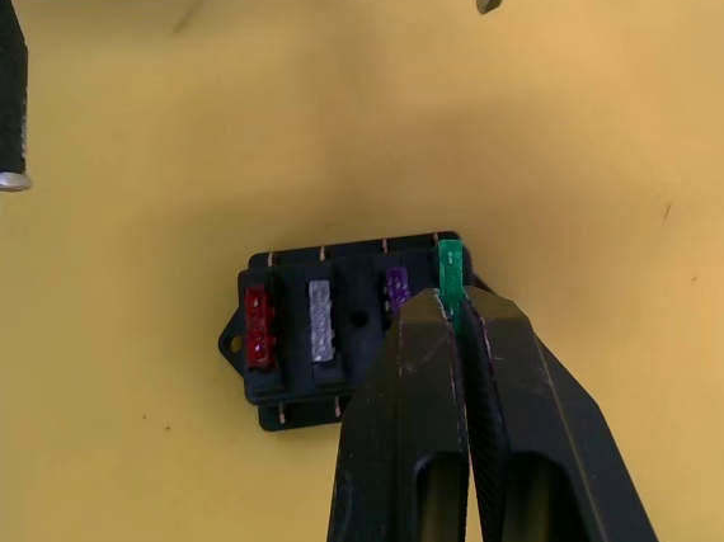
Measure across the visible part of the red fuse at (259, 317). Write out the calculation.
Actual size ≈ 2.1 cm
Opposite edges: (258, 286), (261, 368)
Size in pixels = √((261 - 258)² + (368 - 286)²) = 82 px
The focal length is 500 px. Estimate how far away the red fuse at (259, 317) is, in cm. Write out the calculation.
Distance from the camera = focal length × actual size / size in pixels = 500 × 2.1 / 82 = 12.8 cm
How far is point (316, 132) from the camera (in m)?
0.161
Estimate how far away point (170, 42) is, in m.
0.167
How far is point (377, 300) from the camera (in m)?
0.131
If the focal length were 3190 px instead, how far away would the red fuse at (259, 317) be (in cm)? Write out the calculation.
Distance from the camera = focal length × actual size / size in pixels = 3190 × 2.1 / 82 = 81.7 cm
